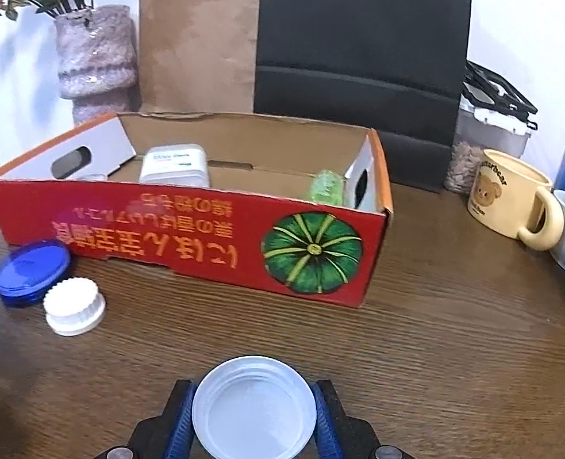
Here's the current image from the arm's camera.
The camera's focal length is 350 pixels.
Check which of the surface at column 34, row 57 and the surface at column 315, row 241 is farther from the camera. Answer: the surface at column 34, row 57
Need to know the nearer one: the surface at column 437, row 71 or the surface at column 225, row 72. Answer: the surface at column 437, row 71
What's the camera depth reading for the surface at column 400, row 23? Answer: roughly 0.346 metres
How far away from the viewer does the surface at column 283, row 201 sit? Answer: roughly 0.190 metres
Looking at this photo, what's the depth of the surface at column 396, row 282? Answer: roughly 0.250 metres
